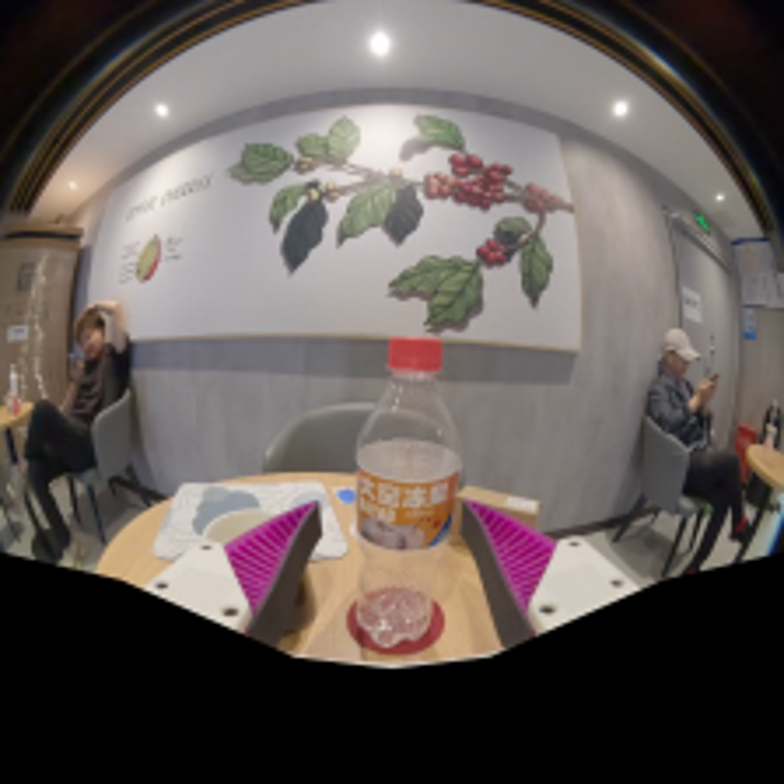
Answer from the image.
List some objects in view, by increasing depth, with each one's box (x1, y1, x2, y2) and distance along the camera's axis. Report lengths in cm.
- plastic bottle with red cap: [357, 336, 462, 648]; 15.0 cm
- red round coaster: [346, 598, 444, 654]; 21.7 cm
- white bowl: [203, 508, 273, 542]; 22.0 cm
- white patterned placemat: [154, 483, 346, 560]; 37.8 cm
- gray chair: [262, 402, 374, 472]; 108.3 cm

